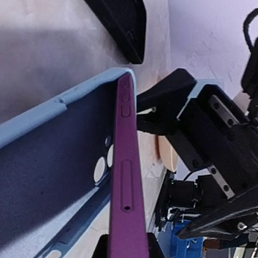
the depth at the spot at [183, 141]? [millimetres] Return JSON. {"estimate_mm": 232}
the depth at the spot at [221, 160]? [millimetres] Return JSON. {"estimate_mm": 205}
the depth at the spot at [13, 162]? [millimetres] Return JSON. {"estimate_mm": 96}
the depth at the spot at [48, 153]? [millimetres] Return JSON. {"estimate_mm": 114}
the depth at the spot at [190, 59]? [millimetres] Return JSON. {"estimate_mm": 654}
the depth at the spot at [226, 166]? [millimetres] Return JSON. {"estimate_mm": 200}
